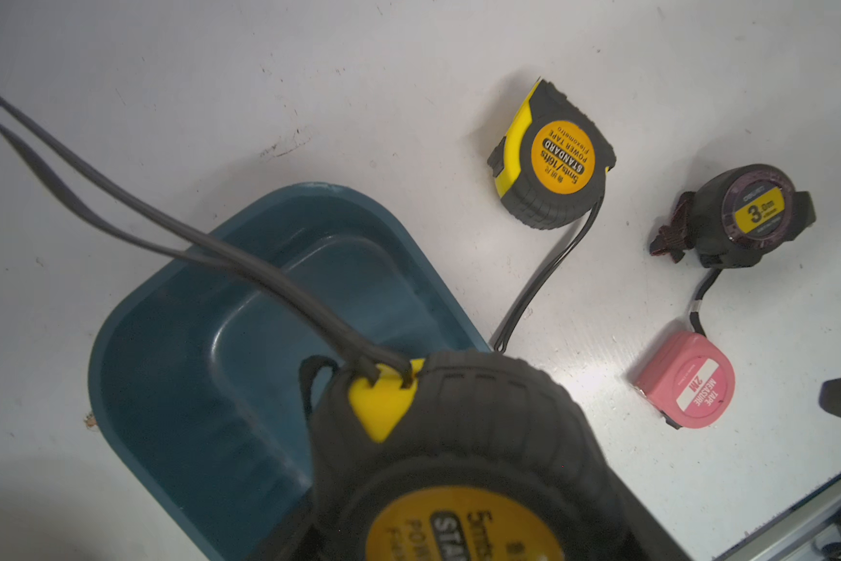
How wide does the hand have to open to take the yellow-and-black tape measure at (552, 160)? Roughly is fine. I'd put it at 7cm.
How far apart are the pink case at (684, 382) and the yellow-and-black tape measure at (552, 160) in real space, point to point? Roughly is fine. approx 18cm
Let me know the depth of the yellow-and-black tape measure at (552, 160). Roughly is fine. 20cm from the camera.
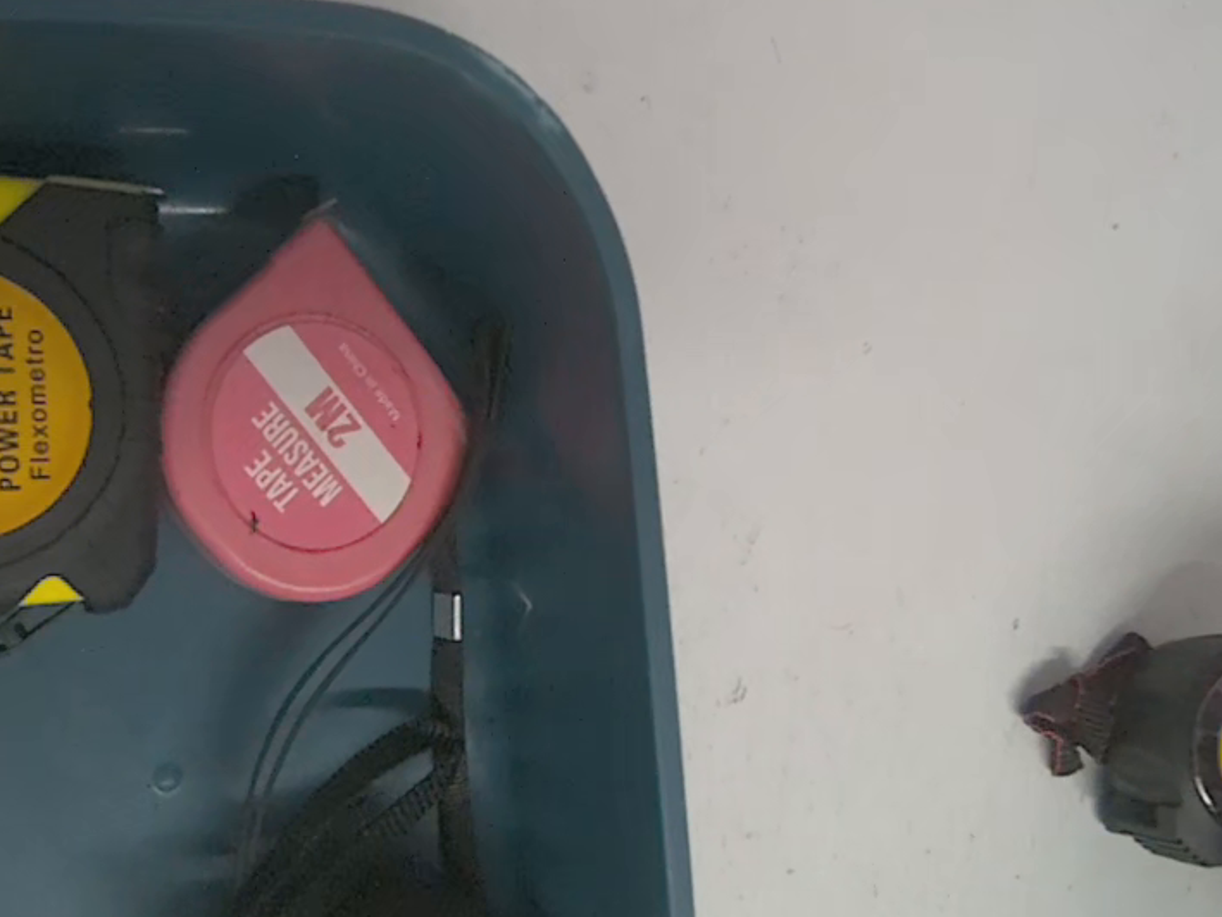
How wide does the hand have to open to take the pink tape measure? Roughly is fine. I'd put it at 6cm.
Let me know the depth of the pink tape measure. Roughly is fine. 23cm from the camera.
